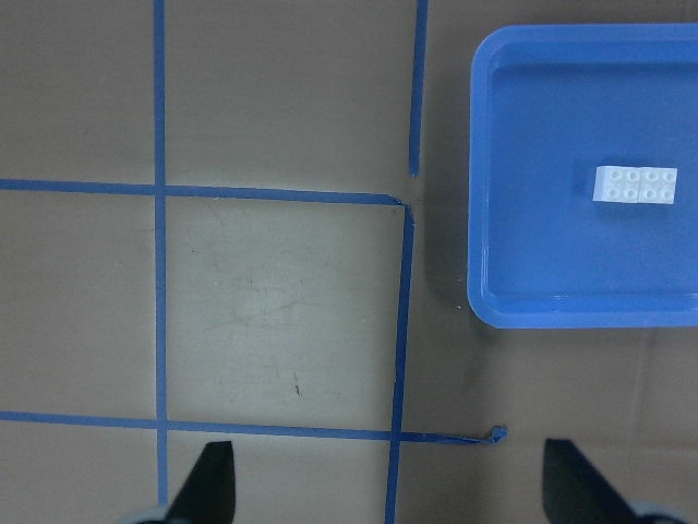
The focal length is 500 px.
1. gripper to the blocks at (635, 186): go left or go right? Reply in plain English.
To center on the blocks at (635, 186), the arm must translate right.
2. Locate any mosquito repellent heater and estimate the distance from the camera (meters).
I don't see the mosquito repellent heater anywhere in the frame.
